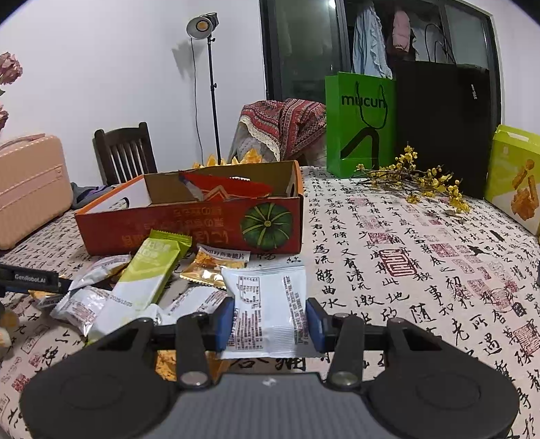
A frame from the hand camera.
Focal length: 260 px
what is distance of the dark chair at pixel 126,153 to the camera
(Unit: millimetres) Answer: 1068 mm.
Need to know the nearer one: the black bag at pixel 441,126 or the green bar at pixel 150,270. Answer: The green bar.
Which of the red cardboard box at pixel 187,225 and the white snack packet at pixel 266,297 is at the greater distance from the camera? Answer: The red cardboard box.
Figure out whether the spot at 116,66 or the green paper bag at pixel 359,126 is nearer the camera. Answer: The green paper bag at pixel 359,126.
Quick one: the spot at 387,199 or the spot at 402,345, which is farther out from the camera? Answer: The spot at 387,199.
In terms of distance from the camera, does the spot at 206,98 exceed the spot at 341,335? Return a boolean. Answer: True
